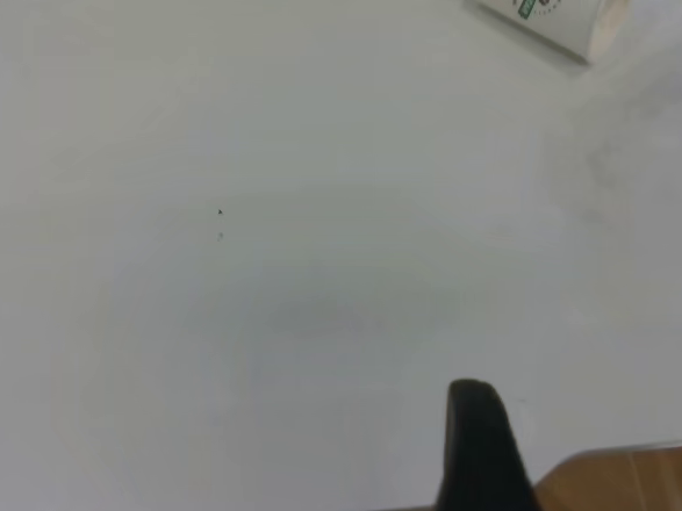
Is the cup seen at (552, 5) more in the foreground than the brown wooden floor seen at (627, 494)?
A: Yes
B: No
-> A
What's the distance to the spot at (258, 209) from the camera position?
A: 0.26 metres
B: 0.56 metres
C: 1.20 metres
D: 2.59 metres
-> B
Depth check: is the spot at (364, 462) in front of the spot at (138, 223) from the camera's point of view?
A: No
B: Yes
-> B
Is the separation between the spot at (60, 160) and the camera under 1 metre?
A: Yes
B: No
-> A
So how far away from us is the spot at (415, 124) in this picture?
A: 1.06 metres
B: 0.59 metres
C: 0.33 metres
-> B
quick check: the spot at (58, 420) or the spot at (365, 62) closer to cam?
A: the spot at (58, 420)
B: the spot at (365, 62)
-> A
